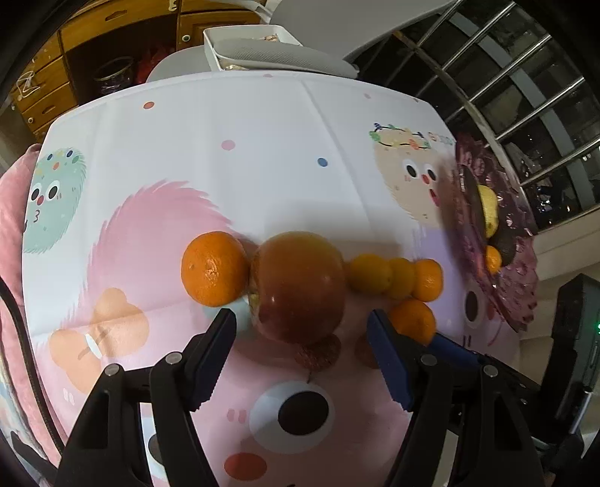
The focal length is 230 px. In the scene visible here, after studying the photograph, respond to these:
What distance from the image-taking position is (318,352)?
0.459 ft

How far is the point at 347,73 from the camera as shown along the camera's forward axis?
276mm

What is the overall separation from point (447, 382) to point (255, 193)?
0.577 ft

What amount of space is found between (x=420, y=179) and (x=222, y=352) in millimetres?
288

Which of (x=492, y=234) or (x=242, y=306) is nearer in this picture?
(x=242, y=306)

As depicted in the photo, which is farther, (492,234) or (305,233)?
(492,234)

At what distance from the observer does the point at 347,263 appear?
182mm

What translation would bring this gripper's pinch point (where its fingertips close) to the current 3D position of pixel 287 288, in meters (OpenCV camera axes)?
(-0.005, -0.019, -0.023)

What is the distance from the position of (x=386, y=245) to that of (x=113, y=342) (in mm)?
246

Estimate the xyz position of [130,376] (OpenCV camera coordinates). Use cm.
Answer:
(-6.6, 4.8, 6.3)

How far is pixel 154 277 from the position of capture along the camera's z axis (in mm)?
140

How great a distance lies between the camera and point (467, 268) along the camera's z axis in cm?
24.8

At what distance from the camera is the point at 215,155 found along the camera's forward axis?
177mm

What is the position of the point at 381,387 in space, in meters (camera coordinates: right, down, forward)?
(0.075, 0.119, 0.171)

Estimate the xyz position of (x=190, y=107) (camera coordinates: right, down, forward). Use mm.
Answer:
(-110, -150, 181)

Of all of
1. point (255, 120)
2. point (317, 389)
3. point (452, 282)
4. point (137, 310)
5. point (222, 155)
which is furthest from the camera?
point (452, 282)

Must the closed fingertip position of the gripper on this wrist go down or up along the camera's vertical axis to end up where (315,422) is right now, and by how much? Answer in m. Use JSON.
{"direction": "down", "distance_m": 0.099}

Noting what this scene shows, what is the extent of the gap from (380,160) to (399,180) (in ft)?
0.10

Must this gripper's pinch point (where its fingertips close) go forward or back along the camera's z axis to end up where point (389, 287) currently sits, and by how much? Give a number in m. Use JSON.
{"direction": "forward", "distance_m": 0.043}

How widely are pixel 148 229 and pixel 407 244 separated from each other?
23.5 centimetres

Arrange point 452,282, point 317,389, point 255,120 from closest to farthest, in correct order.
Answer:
point 317,389 → point 255,120 → point 452,282

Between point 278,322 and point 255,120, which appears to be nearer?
point 278,322

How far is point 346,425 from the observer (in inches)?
6.04

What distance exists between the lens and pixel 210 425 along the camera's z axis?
12.5cm

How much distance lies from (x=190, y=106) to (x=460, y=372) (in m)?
0.29

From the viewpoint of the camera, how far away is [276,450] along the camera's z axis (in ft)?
0.43

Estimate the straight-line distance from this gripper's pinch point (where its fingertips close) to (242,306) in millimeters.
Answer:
47
